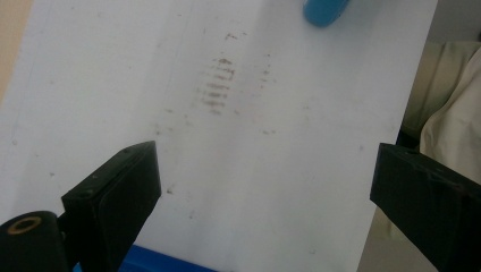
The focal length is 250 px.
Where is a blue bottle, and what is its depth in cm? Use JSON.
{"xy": [322, 10], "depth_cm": 28.1}
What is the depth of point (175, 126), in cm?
31.5
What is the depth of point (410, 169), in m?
0.075
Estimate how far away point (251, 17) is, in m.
0.315
